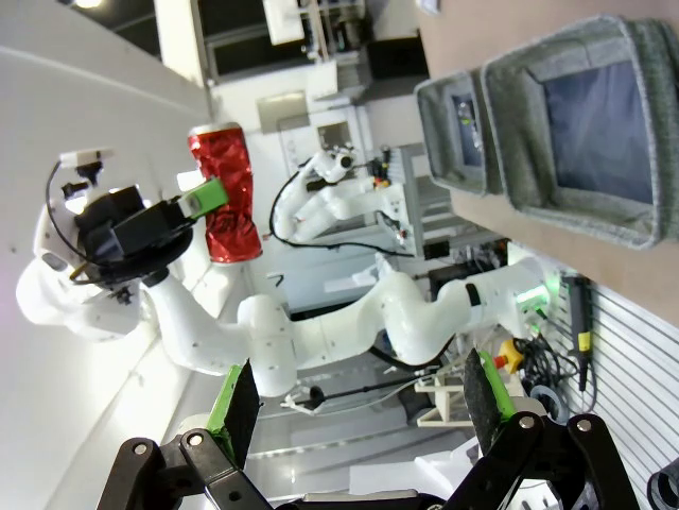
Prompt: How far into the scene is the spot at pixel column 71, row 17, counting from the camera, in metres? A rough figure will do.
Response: ~1.78 metres

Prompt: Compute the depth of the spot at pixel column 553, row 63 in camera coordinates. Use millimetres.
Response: ~410 millimetres

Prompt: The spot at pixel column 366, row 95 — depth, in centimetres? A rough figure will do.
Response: ~260 centimetres

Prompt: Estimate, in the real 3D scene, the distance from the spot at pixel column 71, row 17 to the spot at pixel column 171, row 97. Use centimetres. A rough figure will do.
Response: ~204 centimetres

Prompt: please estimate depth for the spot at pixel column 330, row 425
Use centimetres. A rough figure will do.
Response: ~421 centimetres

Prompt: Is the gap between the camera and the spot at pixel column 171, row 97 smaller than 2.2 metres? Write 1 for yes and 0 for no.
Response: 0

